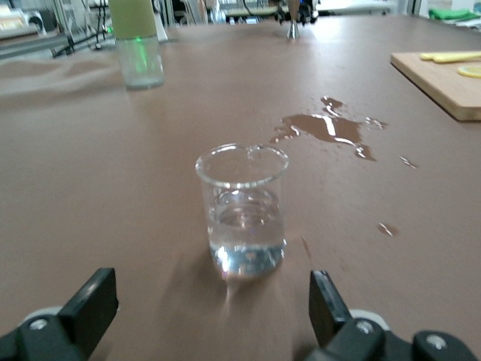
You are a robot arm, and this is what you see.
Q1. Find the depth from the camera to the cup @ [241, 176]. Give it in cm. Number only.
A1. 22.8

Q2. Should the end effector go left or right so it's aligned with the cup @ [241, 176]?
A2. right

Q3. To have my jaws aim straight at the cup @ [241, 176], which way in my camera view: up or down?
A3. up

